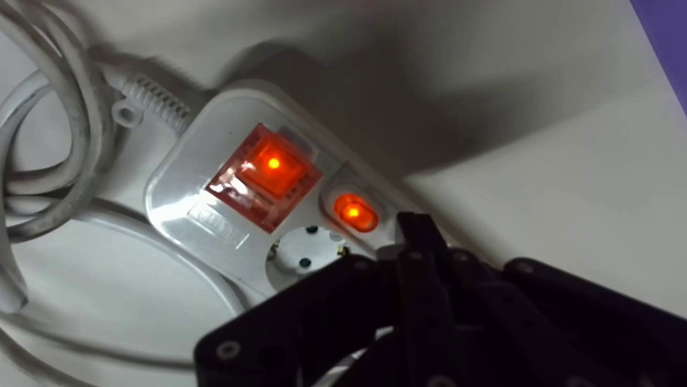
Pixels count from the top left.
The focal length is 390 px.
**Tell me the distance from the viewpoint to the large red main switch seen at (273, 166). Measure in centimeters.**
15.6 centimeters

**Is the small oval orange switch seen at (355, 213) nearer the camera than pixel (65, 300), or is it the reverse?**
the small oval orange switch seen at (355, 213)

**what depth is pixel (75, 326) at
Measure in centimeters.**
21.5 centimeters

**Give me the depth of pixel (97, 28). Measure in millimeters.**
166 millimeters

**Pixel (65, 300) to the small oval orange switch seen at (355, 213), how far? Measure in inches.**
6.5 inches

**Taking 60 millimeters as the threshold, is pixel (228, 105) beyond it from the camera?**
yes

